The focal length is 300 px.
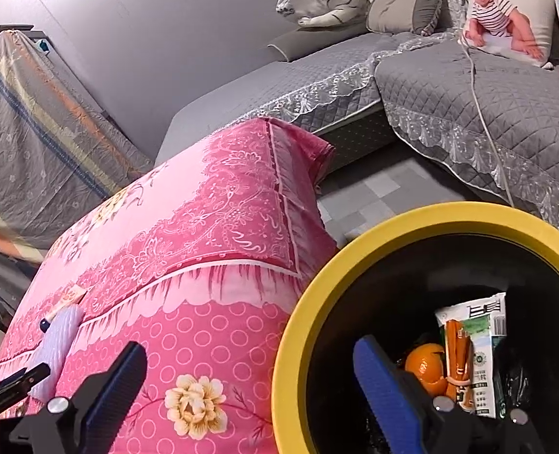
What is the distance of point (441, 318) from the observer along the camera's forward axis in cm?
26.9

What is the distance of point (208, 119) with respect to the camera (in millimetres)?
1237

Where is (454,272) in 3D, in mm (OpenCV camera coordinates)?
(171, 38, 251)

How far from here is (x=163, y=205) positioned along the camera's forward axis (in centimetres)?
42.5

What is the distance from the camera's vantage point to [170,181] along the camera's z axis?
1.590ft

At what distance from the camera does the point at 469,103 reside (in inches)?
22.50

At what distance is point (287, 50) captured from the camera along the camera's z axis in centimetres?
152.2

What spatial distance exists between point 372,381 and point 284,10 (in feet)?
6.075

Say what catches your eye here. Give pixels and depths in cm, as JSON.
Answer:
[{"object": "sleeve", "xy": [55, 347], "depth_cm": 29.1}, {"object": "yellow-rimmed bin", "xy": [299, 361], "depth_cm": 20.3}, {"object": "orange peel", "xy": [426, 366], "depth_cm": 24.7}, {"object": "printed packet", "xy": [479, 351], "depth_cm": 21.6}]

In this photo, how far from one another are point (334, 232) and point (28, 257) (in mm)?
1888

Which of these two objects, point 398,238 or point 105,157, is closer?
point 398,238

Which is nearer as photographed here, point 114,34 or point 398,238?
point 398,238

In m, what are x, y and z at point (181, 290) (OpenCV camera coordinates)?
(-0.092, 0.058, 0.265)

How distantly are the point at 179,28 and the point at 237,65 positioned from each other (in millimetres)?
458

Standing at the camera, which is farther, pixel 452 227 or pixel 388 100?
pixel 388 100

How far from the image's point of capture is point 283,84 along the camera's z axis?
3.820 feet

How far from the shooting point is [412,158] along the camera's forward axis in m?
1.176

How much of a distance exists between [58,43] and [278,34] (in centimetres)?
144.7
